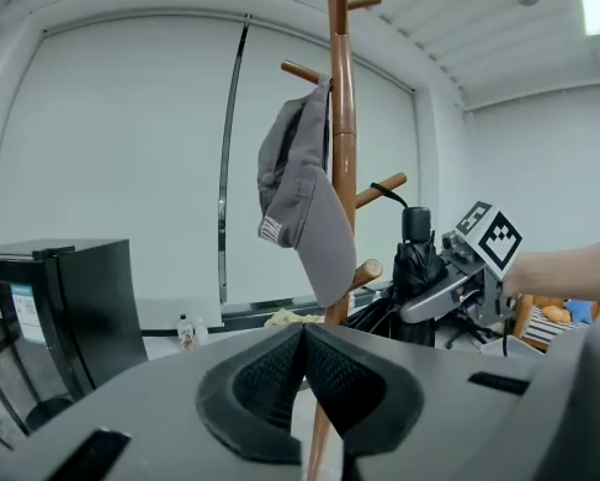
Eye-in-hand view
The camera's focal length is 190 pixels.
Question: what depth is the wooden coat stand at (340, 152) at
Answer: 8.4 inches

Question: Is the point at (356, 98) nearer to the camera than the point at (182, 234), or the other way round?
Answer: the point at (182, 234)

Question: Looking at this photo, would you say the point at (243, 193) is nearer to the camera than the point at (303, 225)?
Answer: no

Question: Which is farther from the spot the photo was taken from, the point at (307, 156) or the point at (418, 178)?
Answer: the point at (418, 178)

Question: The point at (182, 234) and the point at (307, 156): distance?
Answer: 36.7 inches

